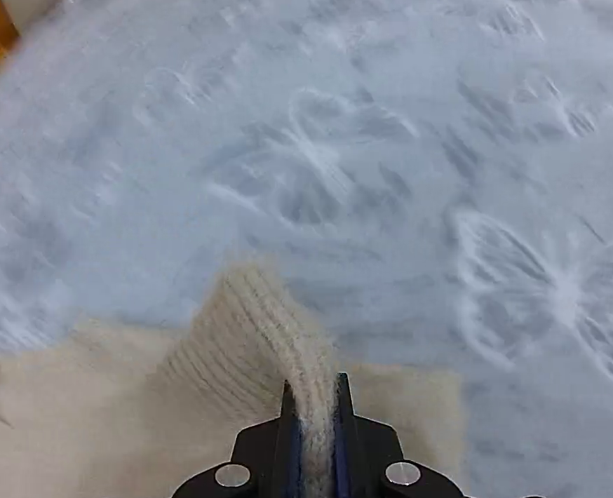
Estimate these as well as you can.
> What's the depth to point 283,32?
43.1 cm, roughly.
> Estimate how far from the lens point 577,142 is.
Close to 23.0 cm.
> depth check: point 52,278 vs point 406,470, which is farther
Looks like point 52,278.
